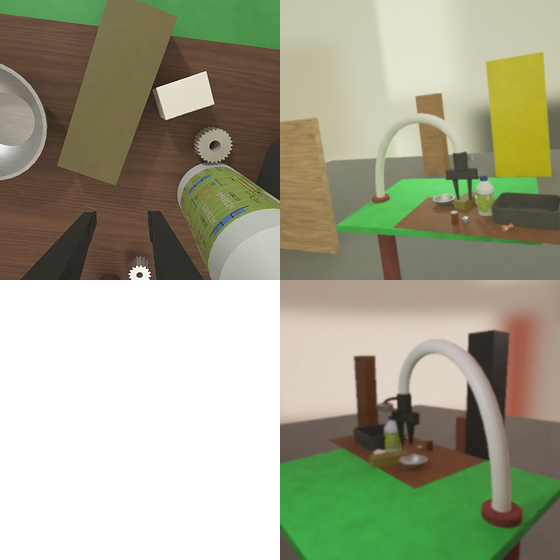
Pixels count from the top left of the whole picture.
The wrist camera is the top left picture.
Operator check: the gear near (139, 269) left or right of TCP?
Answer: right
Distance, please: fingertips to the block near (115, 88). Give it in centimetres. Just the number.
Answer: 9.8
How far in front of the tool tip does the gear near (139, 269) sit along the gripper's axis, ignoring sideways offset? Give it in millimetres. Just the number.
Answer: 41
